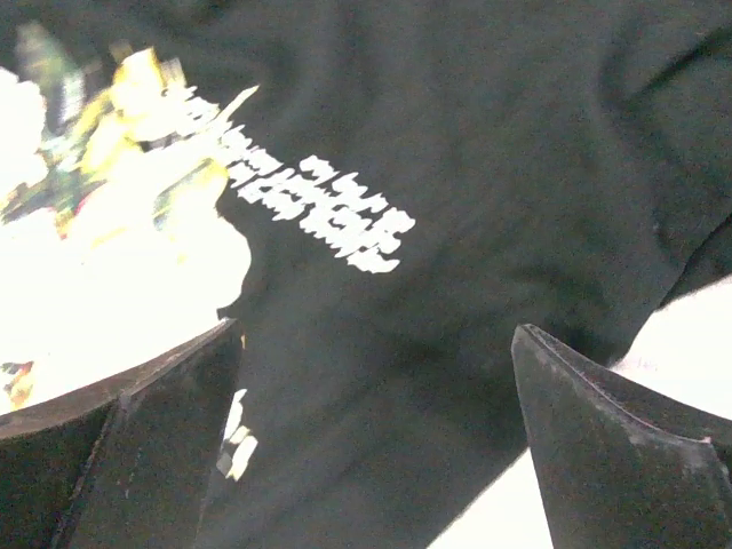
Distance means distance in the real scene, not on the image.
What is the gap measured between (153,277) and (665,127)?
202mm

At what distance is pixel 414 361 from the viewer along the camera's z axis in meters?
0.185

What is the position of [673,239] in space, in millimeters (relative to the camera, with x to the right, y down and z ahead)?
(97, -11, 151)

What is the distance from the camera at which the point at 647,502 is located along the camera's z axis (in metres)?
0.068

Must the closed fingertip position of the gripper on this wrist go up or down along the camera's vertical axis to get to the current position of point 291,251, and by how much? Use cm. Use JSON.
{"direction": "up", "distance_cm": 2.7}

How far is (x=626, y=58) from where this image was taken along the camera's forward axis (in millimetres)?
150

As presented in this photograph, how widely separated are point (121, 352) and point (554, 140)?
20.0 centimetres

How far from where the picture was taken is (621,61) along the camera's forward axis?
0.494ft

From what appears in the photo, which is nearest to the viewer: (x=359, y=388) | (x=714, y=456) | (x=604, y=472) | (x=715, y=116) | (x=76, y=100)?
(x=714, y=456)

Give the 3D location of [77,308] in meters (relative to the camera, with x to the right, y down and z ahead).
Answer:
(-0.131, 0.015, 0.232)

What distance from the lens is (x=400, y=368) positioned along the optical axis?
0.612 ft

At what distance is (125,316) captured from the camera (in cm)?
22.5

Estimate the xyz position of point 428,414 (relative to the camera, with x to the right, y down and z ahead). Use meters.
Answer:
(0.023, 0.052, 0.184)

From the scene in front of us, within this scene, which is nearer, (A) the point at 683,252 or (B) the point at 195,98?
(A) the point at 683,252

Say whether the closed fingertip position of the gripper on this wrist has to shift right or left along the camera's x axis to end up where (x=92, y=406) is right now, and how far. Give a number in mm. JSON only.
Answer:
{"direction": "left", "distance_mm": 49}

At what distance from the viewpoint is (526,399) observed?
13.1 centimetres

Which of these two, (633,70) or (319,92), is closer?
(633,70)

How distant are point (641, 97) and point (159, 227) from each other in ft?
0.618

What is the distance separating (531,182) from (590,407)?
0.320ft

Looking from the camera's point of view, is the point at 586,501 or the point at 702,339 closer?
the point at 586,501

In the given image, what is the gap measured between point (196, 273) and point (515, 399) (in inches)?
5.37

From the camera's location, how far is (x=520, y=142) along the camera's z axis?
0.543ft

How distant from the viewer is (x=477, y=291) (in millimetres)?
176

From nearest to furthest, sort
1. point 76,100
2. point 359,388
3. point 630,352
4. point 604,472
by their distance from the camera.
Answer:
1. point 604,472
2. point 630,352
3. point 359,388
4. point 76,100

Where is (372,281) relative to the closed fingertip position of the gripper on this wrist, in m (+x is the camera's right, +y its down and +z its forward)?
(0.000, -0.015, 0.038)

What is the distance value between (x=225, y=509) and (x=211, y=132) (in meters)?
0.159

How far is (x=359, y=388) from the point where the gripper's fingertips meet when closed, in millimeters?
50
